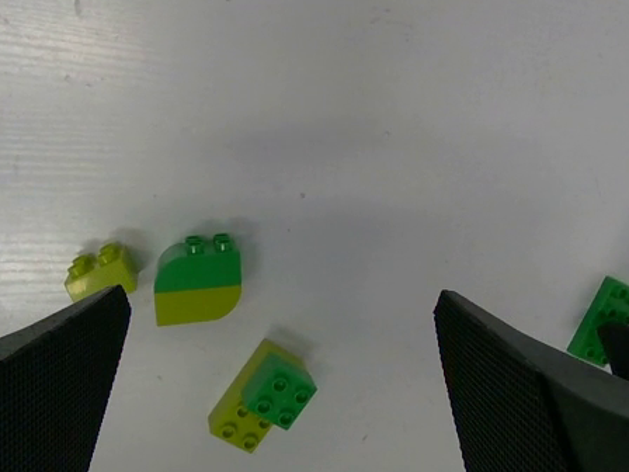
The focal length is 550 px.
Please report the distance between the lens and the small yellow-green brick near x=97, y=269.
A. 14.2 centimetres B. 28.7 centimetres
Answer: B
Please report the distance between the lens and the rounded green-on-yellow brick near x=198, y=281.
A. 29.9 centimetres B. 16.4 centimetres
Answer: A
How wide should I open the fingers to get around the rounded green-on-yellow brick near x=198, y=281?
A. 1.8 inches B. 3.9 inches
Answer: A
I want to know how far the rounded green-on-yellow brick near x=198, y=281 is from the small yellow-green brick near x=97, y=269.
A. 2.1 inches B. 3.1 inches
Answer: A
